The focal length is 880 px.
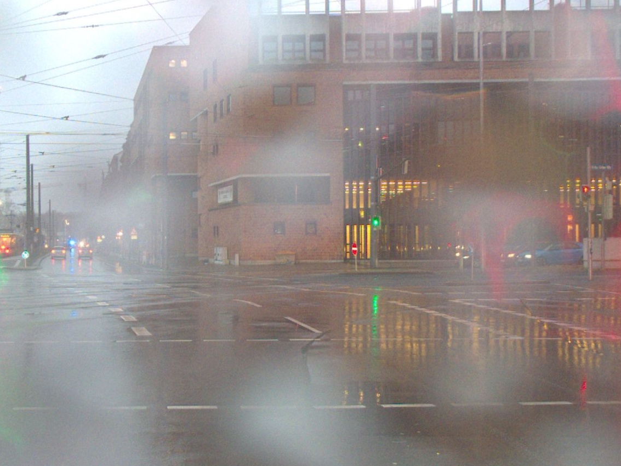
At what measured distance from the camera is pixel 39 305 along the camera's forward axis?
2216 inches

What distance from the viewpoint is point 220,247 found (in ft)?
238

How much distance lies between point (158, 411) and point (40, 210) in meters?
51.2

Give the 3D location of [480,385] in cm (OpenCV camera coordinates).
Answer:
(811, 690, 4275)

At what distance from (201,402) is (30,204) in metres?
50.7

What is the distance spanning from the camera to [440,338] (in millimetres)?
43234

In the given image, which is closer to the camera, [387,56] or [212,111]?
[387,56]

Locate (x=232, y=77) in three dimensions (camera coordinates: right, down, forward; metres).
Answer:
(-6.21, -11.72, 69.98)

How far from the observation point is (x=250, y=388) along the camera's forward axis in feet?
30.3

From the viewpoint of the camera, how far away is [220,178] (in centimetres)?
7413

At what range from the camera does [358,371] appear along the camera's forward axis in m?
10.5

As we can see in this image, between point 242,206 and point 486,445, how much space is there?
99.6 ft

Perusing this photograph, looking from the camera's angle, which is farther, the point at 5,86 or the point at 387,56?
the point at 387,56

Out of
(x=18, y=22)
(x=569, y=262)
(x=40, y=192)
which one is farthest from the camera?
(x=40, y=192)

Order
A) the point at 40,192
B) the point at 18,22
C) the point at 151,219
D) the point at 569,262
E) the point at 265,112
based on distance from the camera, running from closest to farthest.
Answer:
the point at 18,22 < the point at 569,262 < the point at 40,192 < the point at 265,112 < the point at 151,219

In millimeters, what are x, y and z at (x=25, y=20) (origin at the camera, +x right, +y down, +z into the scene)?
(-3698, -2638, 11294)

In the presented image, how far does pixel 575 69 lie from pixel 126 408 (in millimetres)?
64609

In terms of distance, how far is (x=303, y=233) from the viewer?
6708 centimetres

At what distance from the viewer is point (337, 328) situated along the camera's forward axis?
220 ft

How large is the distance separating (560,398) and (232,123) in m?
62.4

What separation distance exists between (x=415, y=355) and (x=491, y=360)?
3540mm

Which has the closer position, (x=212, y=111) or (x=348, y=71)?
(x=348, y=71)

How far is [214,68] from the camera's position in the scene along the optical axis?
7613 centimetres
